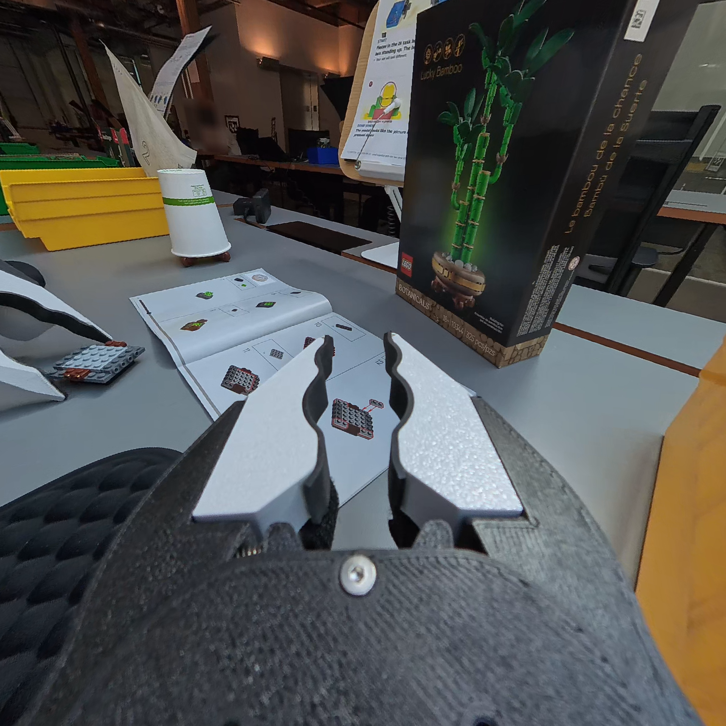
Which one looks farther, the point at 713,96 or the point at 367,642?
the point at 713,96

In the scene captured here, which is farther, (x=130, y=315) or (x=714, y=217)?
(x=714, y=217)

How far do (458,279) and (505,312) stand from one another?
0.064 m

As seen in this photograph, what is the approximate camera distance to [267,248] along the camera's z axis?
575 mm

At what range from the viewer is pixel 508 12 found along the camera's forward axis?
200 mm

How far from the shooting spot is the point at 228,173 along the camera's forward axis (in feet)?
10.025

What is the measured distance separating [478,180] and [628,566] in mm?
276

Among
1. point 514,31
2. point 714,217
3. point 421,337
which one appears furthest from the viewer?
point 714,217

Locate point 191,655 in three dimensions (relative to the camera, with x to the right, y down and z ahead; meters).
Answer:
(-0.024, 0.040, 0.042)

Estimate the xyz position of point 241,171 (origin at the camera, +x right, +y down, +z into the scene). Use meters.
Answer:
(-1.193, -1.882, 2.999)

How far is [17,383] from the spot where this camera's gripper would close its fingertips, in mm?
255

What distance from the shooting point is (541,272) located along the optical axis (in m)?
0.237

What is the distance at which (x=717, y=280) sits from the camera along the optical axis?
2.770 meters

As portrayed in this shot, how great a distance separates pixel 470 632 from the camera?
0.144 feet

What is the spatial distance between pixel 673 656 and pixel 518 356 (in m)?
0.225

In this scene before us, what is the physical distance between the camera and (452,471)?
0.236ft

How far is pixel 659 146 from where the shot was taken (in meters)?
0.778

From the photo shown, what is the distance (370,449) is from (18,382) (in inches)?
10.05

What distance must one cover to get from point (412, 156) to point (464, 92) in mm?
79

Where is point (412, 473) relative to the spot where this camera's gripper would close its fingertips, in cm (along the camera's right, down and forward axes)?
(1.3, 3.9, -8.2)

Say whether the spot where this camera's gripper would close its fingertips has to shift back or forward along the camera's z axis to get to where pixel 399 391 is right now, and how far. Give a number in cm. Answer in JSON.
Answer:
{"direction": "back", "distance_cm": 5.0}

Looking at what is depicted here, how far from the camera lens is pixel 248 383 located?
0.259 m

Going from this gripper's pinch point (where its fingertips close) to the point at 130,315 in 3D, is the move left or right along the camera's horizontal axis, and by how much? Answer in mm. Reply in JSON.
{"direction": "left", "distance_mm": 266}

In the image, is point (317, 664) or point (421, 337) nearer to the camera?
point (317, 664)

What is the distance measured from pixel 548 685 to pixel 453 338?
0.309 m

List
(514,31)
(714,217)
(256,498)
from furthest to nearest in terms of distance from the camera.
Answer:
(714,217) → (514,31) → (256,498)

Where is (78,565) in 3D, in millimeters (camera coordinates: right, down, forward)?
(-124, 88, 133)
